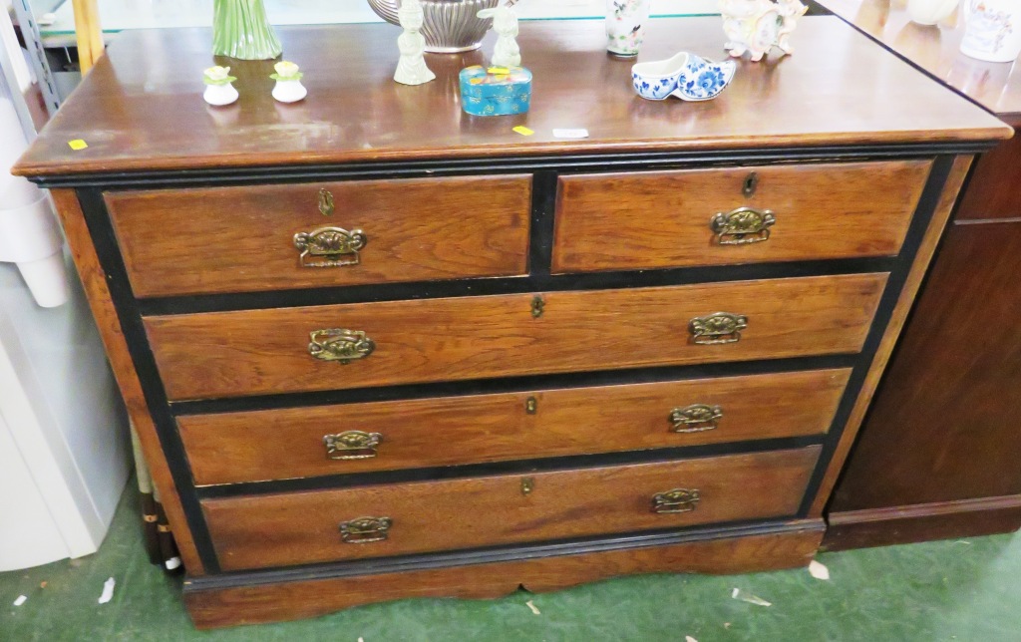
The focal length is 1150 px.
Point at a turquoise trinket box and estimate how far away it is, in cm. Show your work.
Location: (496, 90)
Endpoints: (461, 90), (530, 90)
Size in the image = 530 - 461 = 69 px
Actual size: about 7.9 cm
Depth = focal length * actual size / size in the image = 1150 * 7.9 / 69 = 131.7 cm
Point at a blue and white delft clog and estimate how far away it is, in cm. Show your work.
Location: (682, 78)
Endpoints: (631, 80), (733, 75)
Size in the image = sqrt((733 - 631)^2 + (80 - 75)^2) = 102 px
Actual size: about 11.9 cm
Depth = focal length * actual size / size in the image = 1150 * 11.9 / 102 = 134.2 cm
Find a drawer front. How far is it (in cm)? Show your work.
Location: (507, 335)
Endpoints: (160, 360), (874, 309)
Size in the image = sqrt((874 - 160)^2 + (360 - 309)^2) = 716 px
Actual size: about 86.9 cm
Depth = focal length * actual size / size in the image = 1150 * 86.9 / 716 = 139.6 cm
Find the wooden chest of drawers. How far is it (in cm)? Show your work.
Location: (498, 304)
Endpoints: (112, 333), (919, 275)
Size in the image = sqrt((919 - 112)^2 + (333 - 275)^2) = 809 px
Actual size: about 97.8 cm
Depth = focal length * actual size / size in the image = 1150 * 97.8 / 809 = 139.0 cm
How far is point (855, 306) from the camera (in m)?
1.454
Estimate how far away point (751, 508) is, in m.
1.659
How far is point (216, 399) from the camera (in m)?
1.395
